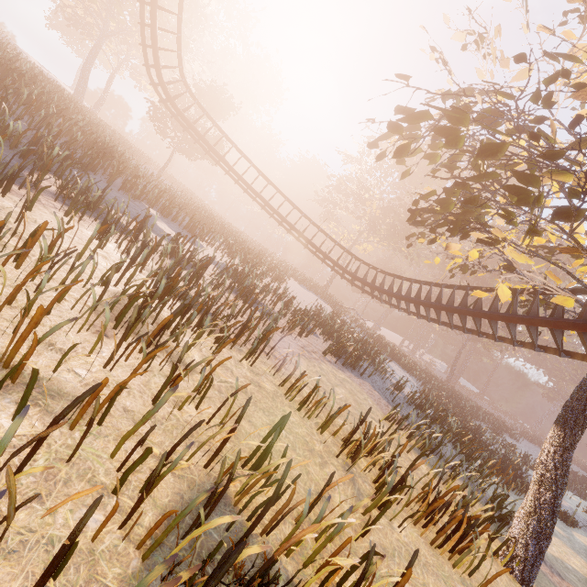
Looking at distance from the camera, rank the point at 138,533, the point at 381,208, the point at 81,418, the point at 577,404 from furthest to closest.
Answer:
the point at 381,208 → the point at 577,404 → the point at 81,418 → the point at 138,533

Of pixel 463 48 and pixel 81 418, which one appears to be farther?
pixel 463 48

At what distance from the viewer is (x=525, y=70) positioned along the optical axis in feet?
28.2

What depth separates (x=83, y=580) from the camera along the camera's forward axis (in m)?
2.46

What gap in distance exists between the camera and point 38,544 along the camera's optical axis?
247cm

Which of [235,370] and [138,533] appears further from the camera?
[235,370]

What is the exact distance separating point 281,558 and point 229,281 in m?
11.4

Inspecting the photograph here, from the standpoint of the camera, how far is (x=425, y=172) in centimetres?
3972

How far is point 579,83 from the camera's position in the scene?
5996 mm

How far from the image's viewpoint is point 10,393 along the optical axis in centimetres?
333

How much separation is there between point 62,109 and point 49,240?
46.8ft

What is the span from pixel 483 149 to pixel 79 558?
863cm

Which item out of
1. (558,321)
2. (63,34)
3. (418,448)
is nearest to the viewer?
(558,321)

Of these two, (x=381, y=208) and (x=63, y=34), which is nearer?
(x=381, y=208)

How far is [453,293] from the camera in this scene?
15.0m

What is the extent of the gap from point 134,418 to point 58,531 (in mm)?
1561

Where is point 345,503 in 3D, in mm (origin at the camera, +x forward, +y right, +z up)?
(5633, 995, -4040)

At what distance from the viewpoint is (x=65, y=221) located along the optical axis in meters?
7.77

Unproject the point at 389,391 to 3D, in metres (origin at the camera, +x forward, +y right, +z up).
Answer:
(16.78, 5.48, -5.59)

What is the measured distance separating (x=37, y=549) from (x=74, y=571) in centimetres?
36

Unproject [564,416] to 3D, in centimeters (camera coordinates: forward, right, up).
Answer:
(814, 752, -342)

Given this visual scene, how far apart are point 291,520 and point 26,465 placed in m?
3.51

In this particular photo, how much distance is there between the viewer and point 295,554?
157 inches
